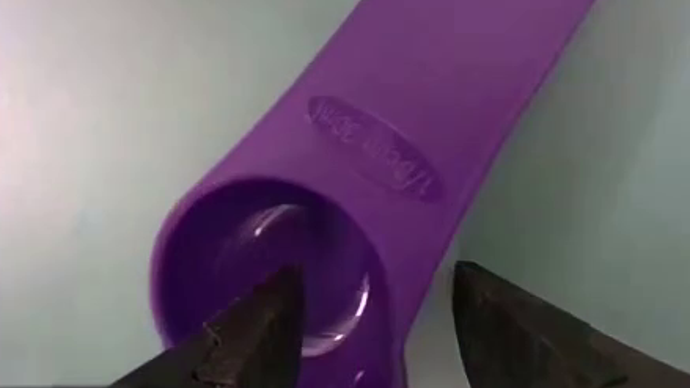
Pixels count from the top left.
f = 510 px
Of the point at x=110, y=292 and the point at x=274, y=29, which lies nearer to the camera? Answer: point at x=274, y=29
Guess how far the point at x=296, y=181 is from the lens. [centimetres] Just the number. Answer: 9.9
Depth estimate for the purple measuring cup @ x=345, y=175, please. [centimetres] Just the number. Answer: 9.8
